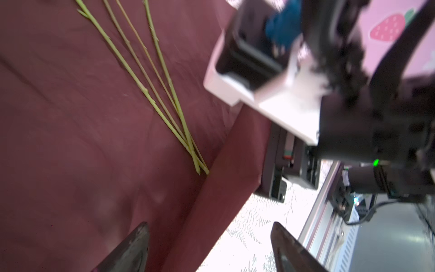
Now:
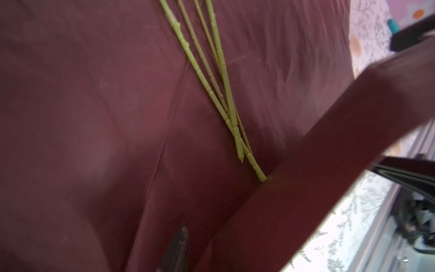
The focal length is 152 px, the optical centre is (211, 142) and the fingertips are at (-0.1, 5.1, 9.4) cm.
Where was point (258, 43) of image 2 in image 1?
[205, 90]
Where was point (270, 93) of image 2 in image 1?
[218, 123]
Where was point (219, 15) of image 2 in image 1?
[175, 78]
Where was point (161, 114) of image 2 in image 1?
[139, 151]
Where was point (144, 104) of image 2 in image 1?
[127, 146]
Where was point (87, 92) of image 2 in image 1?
[88, 144]
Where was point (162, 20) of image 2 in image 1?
[135, 89]
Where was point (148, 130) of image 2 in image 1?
[131, 163]
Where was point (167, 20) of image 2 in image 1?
[138, 87]
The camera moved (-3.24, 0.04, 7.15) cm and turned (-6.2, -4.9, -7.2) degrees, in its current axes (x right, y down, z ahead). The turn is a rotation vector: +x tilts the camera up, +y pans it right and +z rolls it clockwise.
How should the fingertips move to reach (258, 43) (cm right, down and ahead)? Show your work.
In image 1: (205, 90)
Lens distortion: small
Corrected for the turn = (205, 90) rotated by (6.2, 4.9, 7.2) degrees = (226, 71)
Parallax in x = 226 - 258 = -32 px
Pixels from centre = 226 - 211 = 15 px
Depth = (focal length × move right - pixels from centre × move ahead) / parallax = (152 × (-3.24) - 15 × 7.15) / (-32) = (-492.48 - 107.25) / (-32) = -599.73 / (-32) = 18.7 cm
Right of the camera ≈ 5.8 cm
Down from the camera ≈ -11.4 cm
From the fingertips = (right, down, depth) - fingertips = (5.8, -11.4, 18.7) - (-0.1, 5.1, 9.4) = (5.9, -16.5, 9.3) cm
Would closing now pinch that exact spot? no
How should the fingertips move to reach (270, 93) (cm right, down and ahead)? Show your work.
In image 1: (218, 123)
Lens distortion: small
Corrected for the turn = (218, 123) rotated by (6.2, 4.9, 7.2) degrees = (235, 108)
Parallax in x = 235 - 270 = -35 px
Pixels from centre = 235 - 211 = 24 px
Depth = (focal length × move right - pixels from centre × move ahead) / parallax = (152 × (-3.24) - 24 × 7.15) / (-35) = (-492.48 - 171.6) / (-35) = -664.08 / (-35) = 19.0 cm
Right of the camera ≈ 7.4 cm
Down from the camera ≈ -5.7 cm
From the fingertips = (right, down, depth) - fingertips = (7.4, -5.7, 19.0) - (-0.1, 5.1, 9.4) = (7.5, -10.8, 9.6) cm
Would closing now pinch that exact spot? no
